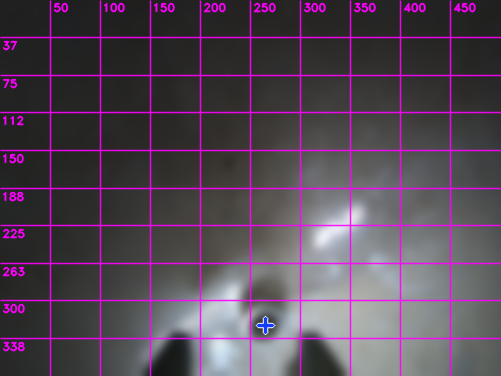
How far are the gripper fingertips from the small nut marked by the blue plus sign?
~17 millimetres

